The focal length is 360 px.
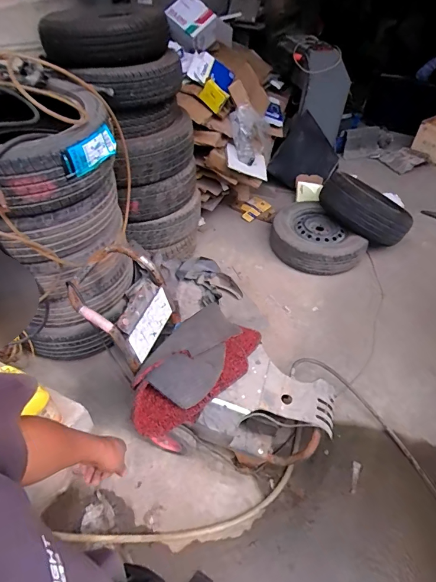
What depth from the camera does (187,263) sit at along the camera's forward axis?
1997 mm

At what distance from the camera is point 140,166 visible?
1658mm

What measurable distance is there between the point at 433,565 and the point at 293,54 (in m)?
2.774

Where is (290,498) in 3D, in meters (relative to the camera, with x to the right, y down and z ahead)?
(0.288, 0.819, 1.439)

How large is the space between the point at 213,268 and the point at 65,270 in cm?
84.9

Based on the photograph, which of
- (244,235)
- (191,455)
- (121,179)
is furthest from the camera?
(244,235)

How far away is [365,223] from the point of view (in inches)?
87.25

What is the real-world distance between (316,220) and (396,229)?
47.5 cm

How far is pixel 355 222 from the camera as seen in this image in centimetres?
224.3

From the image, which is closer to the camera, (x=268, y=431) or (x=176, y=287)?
(x=268, y=431)

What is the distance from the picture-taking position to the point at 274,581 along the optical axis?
1.278 m

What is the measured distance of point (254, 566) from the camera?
1304mm

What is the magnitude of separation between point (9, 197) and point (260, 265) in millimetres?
1473

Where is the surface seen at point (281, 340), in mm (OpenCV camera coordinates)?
(350, 272, 2011)

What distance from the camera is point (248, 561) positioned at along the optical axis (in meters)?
1.315

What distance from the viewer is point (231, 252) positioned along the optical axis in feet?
7.621

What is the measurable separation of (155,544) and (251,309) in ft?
3.874

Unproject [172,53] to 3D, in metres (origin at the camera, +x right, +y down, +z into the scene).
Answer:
(-0.184, -0.953, 1.466)

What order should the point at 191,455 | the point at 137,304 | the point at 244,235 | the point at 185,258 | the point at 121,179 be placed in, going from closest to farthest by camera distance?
the point at 137,304, the point at 191,455, the point at 121,179, the point at 185,258, the point at 244,235

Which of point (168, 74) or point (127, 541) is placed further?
point (168, 74)

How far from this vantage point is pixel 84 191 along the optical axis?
1.261m

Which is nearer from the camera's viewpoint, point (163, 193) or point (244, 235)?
point (163, 193)

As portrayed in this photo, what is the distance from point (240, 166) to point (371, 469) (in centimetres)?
166.7
